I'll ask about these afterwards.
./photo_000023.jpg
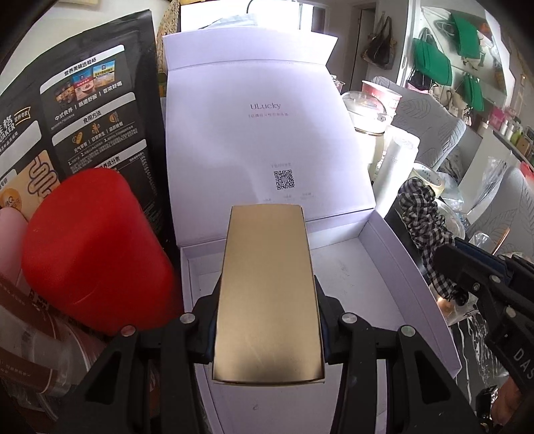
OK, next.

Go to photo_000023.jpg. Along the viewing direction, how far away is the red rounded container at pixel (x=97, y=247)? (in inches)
Close to 3 inches.

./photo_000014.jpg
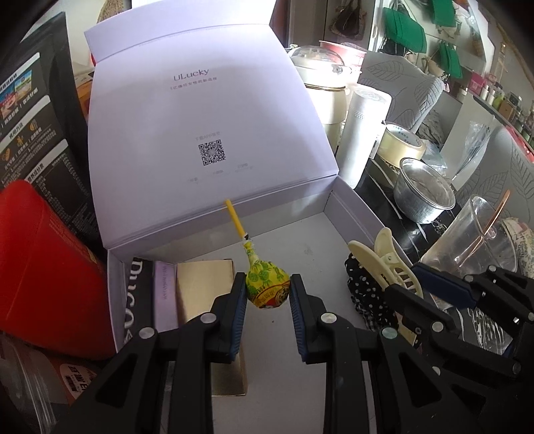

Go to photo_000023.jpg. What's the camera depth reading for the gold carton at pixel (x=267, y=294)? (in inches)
The depth is 3 inches.

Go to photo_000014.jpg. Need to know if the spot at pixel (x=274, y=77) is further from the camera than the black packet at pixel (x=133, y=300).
yes

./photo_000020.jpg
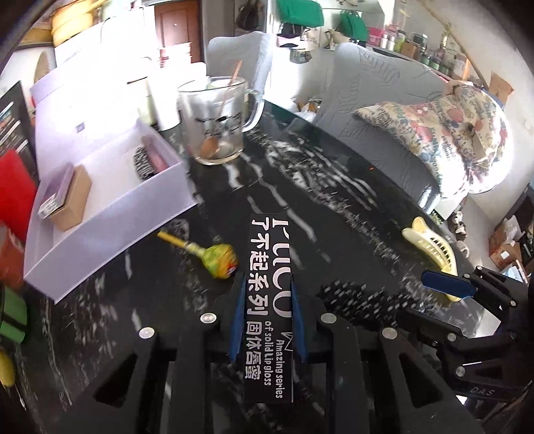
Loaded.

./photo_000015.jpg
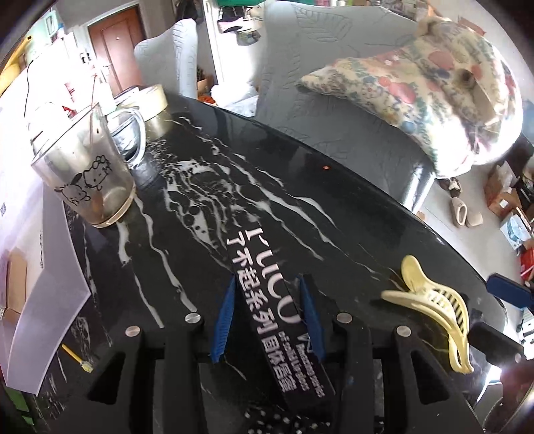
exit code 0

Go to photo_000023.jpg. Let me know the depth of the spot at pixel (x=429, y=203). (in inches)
Depth: 4 inches.

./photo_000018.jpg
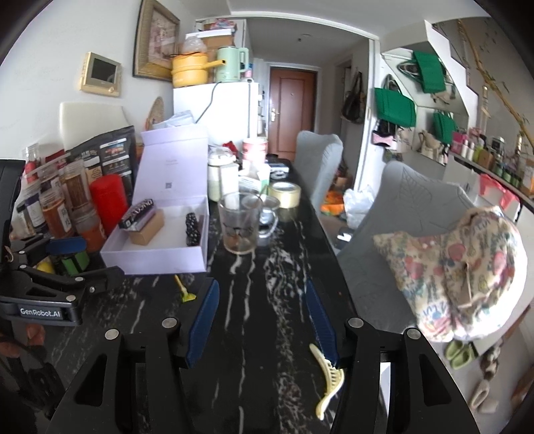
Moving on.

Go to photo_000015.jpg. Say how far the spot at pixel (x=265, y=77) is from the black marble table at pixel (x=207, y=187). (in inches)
Just about 14 inches.

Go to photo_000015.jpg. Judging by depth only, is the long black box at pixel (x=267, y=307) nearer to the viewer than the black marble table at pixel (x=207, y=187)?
yes

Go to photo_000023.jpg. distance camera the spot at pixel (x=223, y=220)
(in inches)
The depth is 7 inches.

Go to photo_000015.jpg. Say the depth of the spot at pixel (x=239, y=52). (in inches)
Somewhere near 55 inches.

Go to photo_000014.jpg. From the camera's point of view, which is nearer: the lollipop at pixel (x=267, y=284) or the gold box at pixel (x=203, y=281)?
The closer one is the lollipop.

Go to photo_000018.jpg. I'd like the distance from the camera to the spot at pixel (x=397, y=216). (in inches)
Around 18 inches.

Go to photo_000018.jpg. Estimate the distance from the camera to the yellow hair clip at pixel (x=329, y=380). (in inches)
I'd say 8 inches.

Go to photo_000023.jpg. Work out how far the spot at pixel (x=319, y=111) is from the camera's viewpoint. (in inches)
It's roughly 8 inches from the lens.

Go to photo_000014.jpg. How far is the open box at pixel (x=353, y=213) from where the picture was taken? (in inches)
That's 7 inches.

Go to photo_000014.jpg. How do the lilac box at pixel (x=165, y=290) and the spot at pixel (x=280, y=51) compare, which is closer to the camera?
The lilac box at pixel (x=165, y=290) is the nearer one.

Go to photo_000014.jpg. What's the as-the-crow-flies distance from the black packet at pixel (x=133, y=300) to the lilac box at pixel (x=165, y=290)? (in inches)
Roughly 1 inch in a straight line.

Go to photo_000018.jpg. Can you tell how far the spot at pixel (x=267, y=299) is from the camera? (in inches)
It's roughly 13 inches from the lens.

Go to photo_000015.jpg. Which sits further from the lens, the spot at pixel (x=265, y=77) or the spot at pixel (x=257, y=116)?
The spot at pixel (x=257, y=116), I'd say.

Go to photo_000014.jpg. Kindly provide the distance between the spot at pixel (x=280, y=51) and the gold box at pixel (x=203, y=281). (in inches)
It comes to 10 inches.

